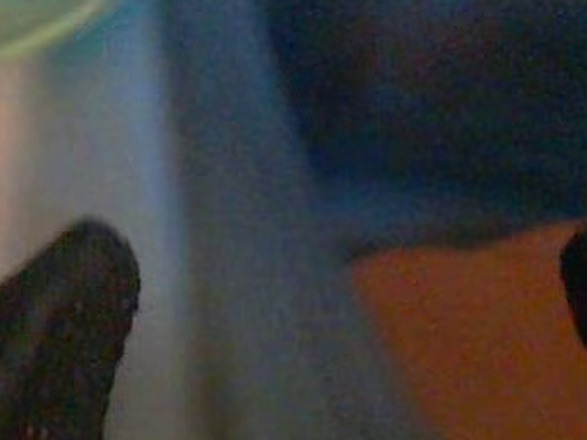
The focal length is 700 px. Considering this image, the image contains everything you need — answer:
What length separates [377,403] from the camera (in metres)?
0.115

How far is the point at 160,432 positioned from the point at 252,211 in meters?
0.056

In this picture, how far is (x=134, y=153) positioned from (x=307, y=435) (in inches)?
2.92

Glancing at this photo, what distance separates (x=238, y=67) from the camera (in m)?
0.193

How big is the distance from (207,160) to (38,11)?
6.0 centimetres

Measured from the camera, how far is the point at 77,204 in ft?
0.439

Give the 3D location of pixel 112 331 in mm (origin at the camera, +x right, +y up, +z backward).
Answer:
(-23, -14, -90)

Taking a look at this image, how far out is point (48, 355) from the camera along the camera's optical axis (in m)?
0.071

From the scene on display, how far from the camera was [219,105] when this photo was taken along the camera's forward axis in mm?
175

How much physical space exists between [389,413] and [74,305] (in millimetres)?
59

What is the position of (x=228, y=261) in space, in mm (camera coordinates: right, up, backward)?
(-12, -8, -132)

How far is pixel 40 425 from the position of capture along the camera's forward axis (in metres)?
0.069

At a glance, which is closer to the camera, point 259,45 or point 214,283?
point 214,283

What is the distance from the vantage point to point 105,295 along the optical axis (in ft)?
0.285

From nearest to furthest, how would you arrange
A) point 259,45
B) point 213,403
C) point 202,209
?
point 213,403
point 202,209
point 259,45

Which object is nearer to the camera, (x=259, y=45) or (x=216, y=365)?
(x=216, y=365)

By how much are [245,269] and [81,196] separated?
0.117 ft

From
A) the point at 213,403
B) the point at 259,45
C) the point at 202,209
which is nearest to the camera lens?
the point at 213,403

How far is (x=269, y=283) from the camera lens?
130mm

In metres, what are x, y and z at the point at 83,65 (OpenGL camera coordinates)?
(-0.051, 0.038, -0.168)

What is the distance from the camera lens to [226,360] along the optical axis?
0.114 m

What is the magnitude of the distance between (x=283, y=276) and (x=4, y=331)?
0.227 ft
